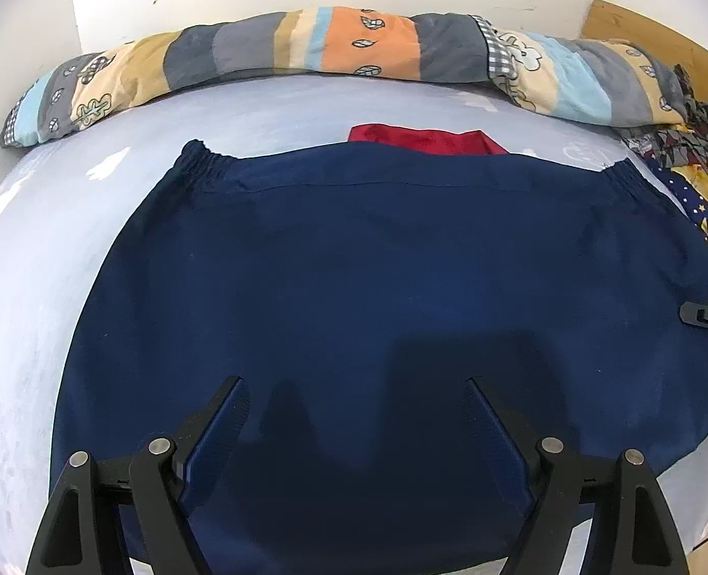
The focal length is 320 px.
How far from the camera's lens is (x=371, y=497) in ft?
0.368

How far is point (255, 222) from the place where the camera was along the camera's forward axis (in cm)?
21.4

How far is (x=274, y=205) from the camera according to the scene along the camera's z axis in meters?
0.223

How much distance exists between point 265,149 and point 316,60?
28.8 centimetres

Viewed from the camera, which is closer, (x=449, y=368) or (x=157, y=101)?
(x=449, y=368)

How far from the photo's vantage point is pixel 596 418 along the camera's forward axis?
0.120 metres

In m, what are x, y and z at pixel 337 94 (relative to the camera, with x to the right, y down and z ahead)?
(-0.026, -0.298, 0.422)

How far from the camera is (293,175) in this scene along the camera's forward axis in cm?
25.1

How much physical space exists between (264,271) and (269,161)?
0.133 meters

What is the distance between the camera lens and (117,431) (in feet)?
0.399

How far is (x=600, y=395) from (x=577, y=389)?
0.69 inches

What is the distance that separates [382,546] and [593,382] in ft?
0.451

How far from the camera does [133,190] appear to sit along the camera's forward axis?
0.915ft

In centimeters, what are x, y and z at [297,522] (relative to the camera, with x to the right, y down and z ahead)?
(-2.4, 9.9, 10.5)

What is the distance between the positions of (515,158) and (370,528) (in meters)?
0.316

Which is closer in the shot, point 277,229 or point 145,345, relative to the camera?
point 145,345

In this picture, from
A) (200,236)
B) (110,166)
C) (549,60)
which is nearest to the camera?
(200,236)

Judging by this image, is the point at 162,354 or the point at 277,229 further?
the point at 277,229

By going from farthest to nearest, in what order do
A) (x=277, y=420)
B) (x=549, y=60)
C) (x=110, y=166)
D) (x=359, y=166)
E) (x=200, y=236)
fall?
1. (x=549, y=60)
2. (x=110, y=166)
3. (x=359, y=166)
4. (x=200, y=236)
5. (x=277, y=420)

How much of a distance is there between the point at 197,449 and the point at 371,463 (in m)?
0.080

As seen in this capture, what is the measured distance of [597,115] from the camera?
42.0 centimetres

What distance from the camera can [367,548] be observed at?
0.098 m

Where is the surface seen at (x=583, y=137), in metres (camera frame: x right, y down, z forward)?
(0.423, -0.281, 0.421)
